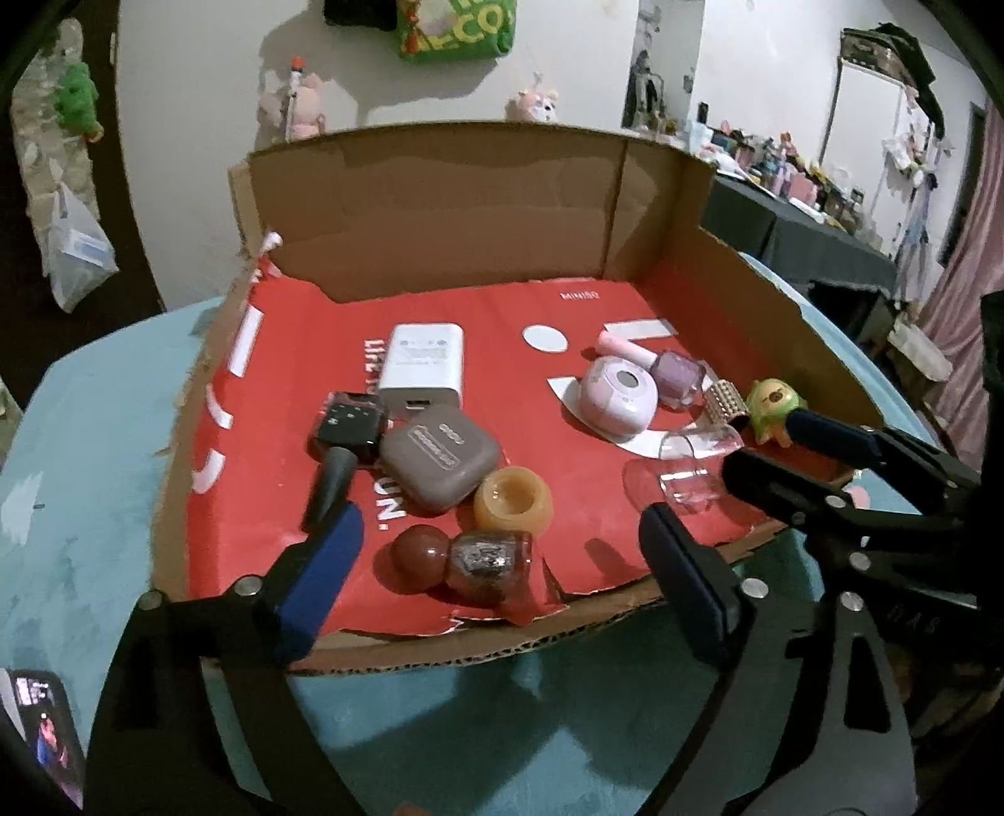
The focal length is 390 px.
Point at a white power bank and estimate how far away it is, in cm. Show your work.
Location: (423, 364)
Opposite edges: (382, 370), (461, 371)
Apparent size = sqrt((461 - 382)**2 + (371 - 370)**2) = 79 px
Actual size ~ 4.3 cm
Distance = focal length * actual size / apparent size = 390 * 4.3 / 79 = 21.2 cm
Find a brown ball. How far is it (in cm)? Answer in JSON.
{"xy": [420, 550], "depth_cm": 13.6}
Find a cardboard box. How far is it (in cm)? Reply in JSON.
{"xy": [357, 202], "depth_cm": 23.4}
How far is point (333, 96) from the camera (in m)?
0.797
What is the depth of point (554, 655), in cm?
13.3
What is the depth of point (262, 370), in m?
0.191
